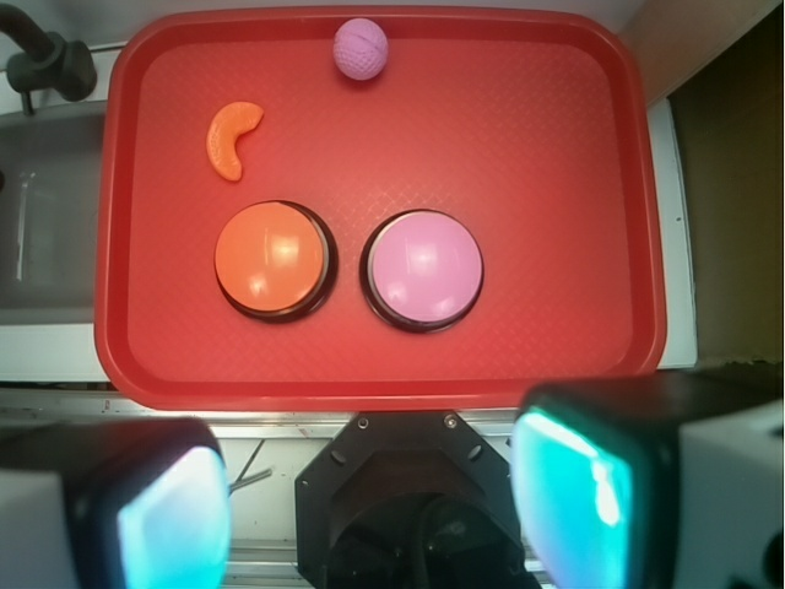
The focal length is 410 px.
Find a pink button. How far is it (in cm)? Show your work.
Pixel: (425, 269)
Edge pixels: (361, 271), (483, 271)
Size in the image = 483 - 361 = 122 px
Real size ≈ 8.6 cm
Distance from the camera = focal length * real size / size in the image = 410 * 8.6 / 122 = 28.9 cm
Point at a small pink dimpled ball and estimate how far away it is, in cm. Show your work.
Pixel: (359, 49)
Edge pixels: (333, 49), (388, 49)
Size in the image = 388 - 333 = 55 px
Real size ≈ 4.0 cm
Distance from the camera = focal length * real size / size in the image = 410 * 4.0 / 55 = 29.8 cm
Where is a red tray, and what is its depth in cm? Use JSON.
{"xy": [564, 160], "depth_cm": 30.7}
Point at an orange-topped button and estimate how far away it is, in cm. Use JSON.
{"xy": [271, 260], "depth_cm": 27.6}
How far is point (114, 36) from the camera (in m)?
0.319
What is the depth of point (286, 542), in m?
0.297
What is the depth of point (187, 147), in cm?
30.1
